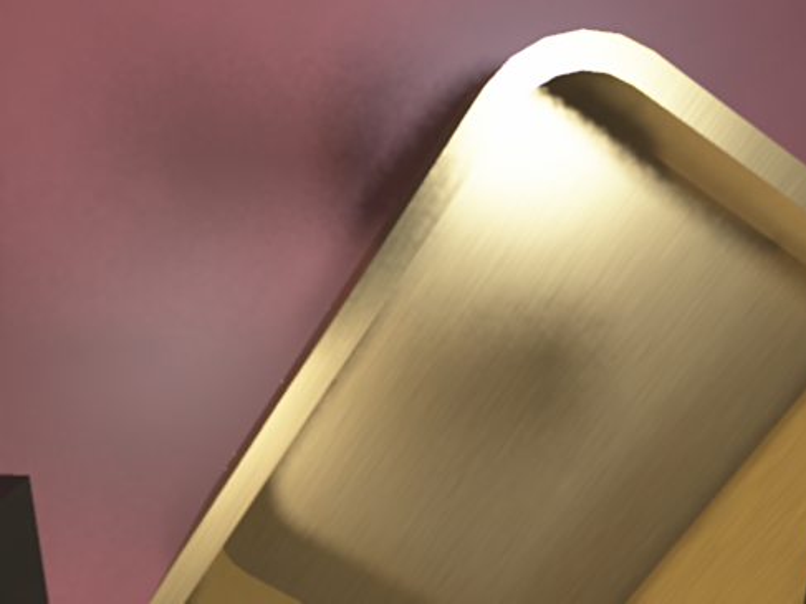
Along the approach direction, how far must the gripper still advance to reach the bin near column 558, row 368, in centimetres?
10.1
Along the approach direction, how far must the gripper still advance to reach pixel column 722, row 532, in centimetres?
9.0
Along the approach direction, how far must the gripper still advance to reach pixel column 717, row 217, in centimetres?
10.3
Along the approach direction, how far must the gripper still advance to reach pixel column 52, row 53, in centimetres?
10.1
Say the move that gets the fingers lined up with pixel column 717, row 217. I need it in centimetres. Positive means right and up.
+8.0, +3.1
